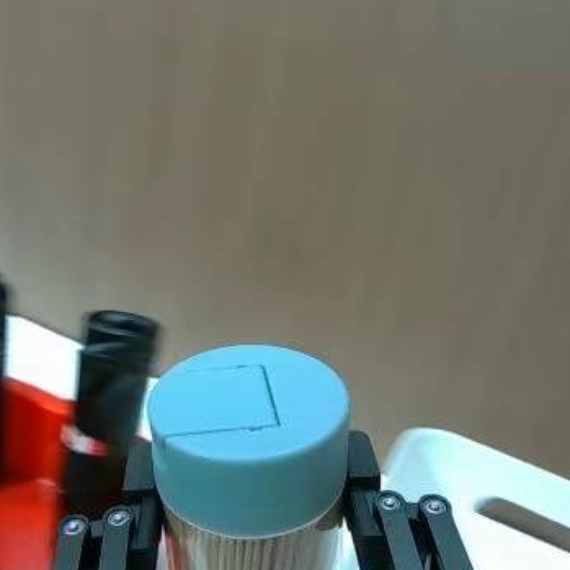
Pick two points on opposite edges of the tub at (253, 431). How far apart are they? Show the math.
Actual size ≈ 4.0 cm
Edges: (157, 479), (346, 462)
Size in pixels = √((346 - 157)² + (479 - 462)²) = 190 px
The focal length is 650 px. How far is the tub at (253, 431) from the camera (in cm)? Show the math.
Distance from the camera = focal length · actual size / size in pixels = 650 · 4.0 / 190 = 13.7 cm
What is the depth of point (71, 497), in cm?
39.7
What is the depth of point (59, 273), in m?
0.63
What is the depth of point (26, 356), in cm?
60.2
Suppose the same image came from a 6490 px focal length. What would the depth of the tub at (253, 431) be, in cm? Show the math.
Distance from the camera = focal length · actual size / size in pixels = 6490 · 4.0 / 190 = 136.6 cm
